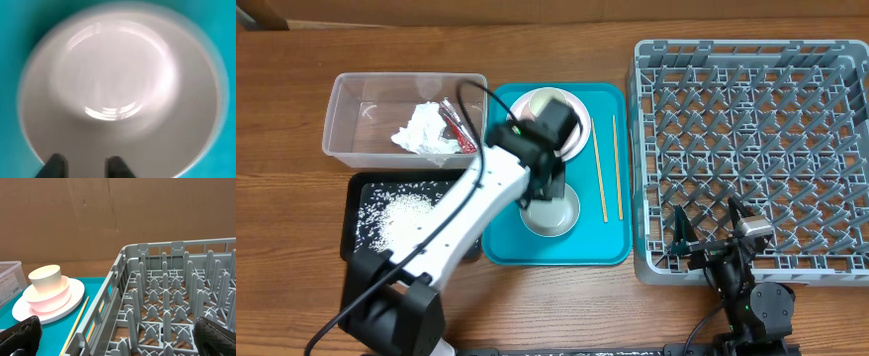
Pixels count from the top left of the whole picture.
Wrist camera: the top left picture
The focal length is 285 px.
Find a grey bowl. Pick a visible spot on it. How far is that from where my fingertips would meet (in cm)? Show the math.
Where the fingertips would meet: pixel (84, 168), depth ≈ 9.5 cm
Grey bowl: pixel (122, 88), depth ≈ 21.1 cm
Forward = object depth - fingertip depth = 21.1 - 9.5 = 11.6 cm
Right of the fingertips ≈ 2.7 cm
Down from the fingertips ≈ -1.8 cm
Straight-line distance = sqrt(forward^2 + right^2 + down^2) = sqrt(11.6^2 + 2.7^2 + (-1.8)^2) = 12.0 cm
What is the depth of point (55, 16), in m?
0.198
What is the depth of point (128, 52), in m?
0.202
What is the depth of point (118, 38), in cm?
19.8
